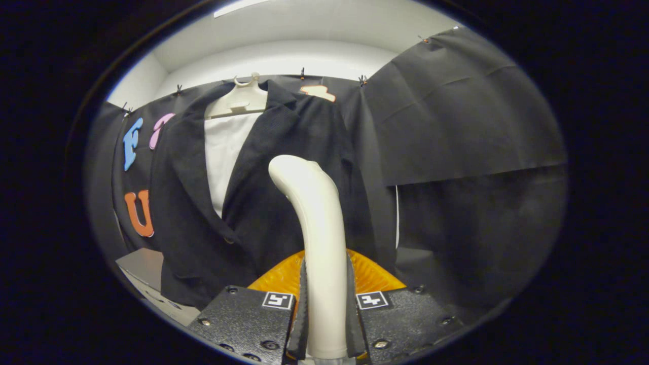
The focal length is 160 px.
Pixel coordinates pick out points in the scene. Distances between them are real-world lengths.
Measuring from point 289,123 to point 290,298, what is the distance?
0.258 meters

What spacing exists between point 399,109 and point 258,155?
0.684 m

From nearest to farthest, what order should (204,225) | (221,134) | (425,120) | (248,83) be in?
(204,225) → (221,134) → (248,83) → (425,120)

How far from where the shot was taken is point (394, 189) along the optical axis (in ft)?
2.541

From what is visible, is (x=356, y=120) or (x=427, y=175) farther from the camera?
(x=356, y=120)

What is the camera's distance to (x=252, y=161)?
215 mm

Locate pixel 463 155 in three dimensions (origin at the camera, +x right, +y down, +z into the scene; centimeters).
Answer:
(42.6, -10.5, 37.8)

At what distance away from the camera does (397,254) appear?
0.737 meters

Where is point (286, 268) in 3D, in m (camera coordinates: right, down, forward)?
(-0.031, 0.070, 0.103)

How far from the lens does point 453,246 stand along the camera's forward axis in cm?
47.6

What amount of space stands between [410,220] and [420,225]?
0.223ft

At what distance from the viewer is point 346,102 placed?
87.9cm

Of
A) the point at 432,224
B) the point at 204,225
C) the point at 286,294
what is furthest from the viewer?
the point at 432,224

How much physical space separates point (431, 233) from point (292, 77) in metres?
1.223

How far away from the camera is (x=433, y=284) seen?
51.7cm

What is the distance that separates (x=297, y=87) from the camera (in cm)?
77.2

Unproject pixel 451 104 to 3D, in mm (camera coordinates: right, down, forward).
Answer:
(422, -317, 365)

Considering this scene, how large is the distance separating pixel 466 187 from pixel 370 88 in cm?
81.2

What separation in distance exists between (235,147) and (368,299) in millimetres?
276

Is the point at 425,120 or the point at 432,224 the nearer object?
the point at 425,120

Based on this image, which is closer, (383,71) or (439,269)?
(439,269)

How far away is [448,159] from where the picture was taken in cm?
43.6

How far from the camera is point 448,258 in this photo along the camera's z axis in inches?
19.25
